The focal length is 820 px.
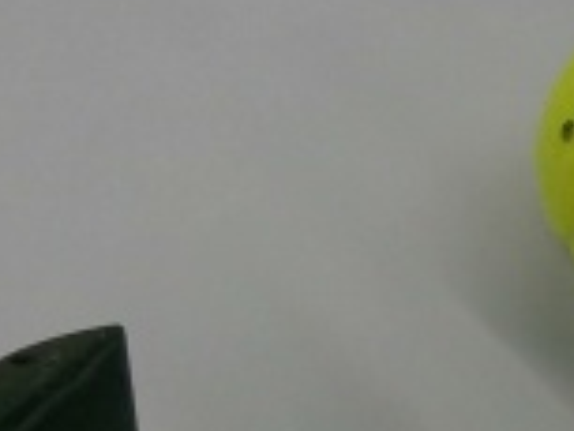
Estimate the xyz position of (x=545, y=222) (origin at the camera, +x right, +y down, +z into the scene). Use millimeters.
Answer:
(65, 1, 199)

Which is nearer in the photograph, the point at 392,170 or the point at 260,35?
the point at 392,170

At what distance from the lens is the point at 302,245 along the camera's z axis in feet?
0.683

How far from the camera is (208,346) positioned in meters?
0.198

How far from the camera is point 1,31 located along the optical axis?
265 mm

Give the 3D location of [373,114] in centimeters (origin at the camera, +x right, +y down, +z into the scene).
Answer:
(2.4, -2.7, 22.6)

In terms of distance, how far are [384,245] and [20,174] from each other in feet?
0.324

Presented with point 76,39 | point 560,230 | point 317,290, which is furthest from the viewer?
point 76,39

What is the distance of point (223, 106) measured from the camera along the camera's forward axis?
236mm

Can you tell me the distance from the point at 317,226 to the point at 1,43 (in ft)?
0.374

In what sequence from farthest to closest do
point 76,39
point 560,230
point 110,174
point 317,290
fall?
point 76,39
point 110,174
point 317,290
point 560,230

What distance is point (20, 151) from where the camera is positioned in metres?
0.239

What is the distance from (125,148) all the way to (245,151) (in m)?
0.032

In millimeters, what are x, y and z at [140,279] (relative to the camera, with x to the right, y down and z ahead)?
(-35, 16, 211)

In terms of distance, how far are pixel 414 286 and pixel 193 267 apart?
5.5 centimetres

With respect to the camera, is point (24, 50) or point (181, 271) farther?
point (24, 50)

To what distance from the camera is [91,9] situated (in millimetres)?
264

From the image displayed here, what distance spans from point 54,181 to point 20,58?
0.152ft

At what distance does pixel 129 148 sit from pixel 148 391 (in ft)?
0.231

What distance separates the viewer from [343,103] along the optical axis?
230 millimetres

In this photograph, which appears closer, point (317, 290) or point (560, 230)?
point (560, 230)

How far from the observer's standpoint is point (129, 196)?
22.5cm

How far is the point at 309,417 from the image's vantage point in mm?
184
